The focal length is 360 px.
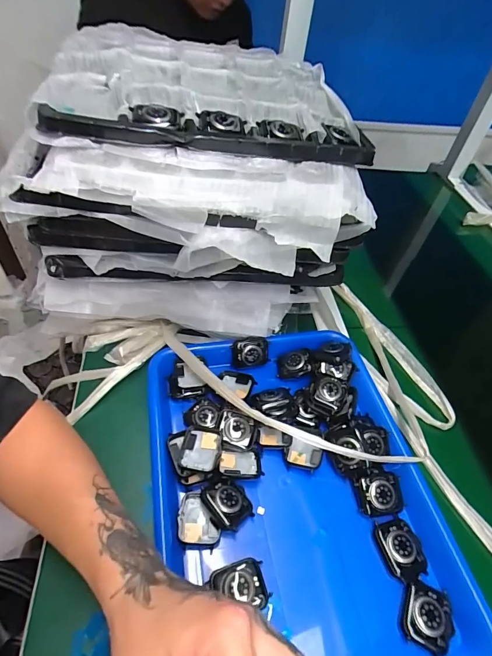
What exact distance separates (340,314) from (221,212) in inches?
12.35

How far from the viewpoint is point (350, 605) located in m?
0.307

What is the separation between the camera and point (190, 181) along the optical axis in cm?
32.1

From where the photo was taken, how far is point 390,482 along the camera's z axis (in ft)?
1.149

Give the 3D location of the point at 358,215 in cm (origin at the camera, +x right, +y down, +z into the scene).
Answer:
(10.2, -10.1, 32.9)

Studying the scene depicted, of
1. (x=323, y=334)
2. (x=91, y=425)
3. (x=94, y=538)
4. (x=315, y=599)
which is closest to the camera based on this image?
(x=94, y=538)

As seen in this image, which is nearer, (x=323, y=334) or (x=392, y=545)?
(x=392, y=545)

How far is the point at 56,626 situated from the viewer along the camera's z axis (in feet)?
0.898

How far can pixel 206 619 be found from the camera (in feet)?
0.635

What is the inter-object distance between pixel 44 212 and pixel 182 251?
0.123 metres

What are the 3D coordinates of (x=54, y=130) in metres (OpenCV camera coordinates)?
(-0.162, -0.167, 0.308)

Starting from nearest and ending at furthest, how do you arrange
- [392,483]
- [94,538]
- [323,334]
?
[94,538]
[392,483]
[323,334]

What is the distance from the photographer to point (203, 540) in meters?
0.316

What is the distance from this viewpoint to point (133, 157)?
0.316 m

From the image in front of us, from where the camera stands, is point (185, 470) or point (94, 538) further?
point (185, 470)

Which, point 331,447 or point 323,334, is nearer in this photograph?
point 331,447

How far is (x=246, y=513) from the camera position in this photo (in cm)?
33.4

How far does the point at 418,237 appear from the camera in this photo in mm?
951

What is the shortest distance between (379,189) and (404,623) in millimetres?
887

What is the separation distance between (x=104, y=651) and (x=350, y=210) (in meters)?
0.400

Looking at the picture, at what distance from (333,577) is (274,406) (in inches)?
6.22

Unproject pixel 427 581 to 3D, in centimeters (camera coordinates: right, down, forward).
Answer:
(15.4, 21.6, 31.0)

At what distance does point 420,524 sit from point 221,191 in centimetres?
35.5
